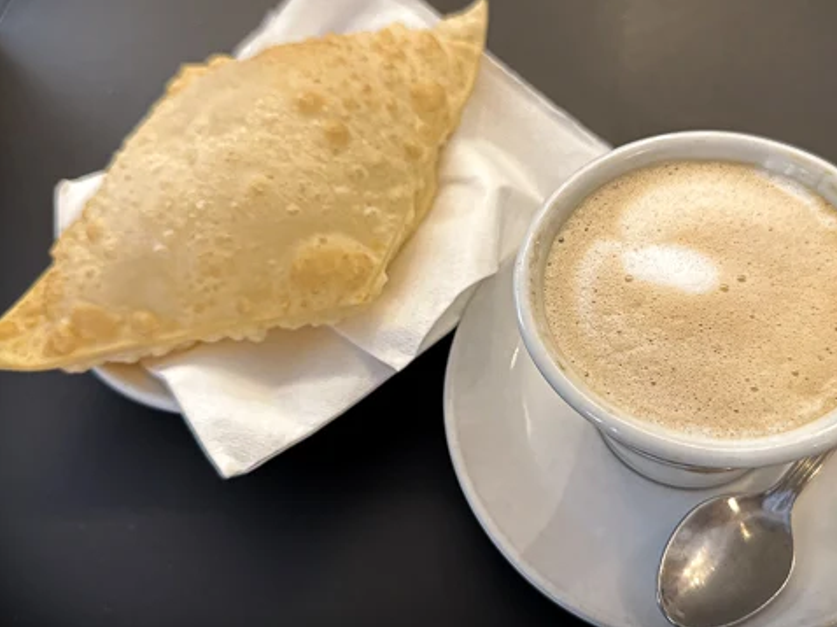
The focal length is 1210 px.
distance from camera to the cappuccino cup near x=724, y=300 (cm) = 32
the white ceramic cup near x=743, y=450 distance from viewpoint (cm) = 30
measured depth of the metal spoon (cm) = 33
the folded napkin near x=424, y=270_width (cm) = 17
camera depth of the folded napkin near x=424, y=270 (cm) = 38
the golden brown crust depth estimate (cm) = 38
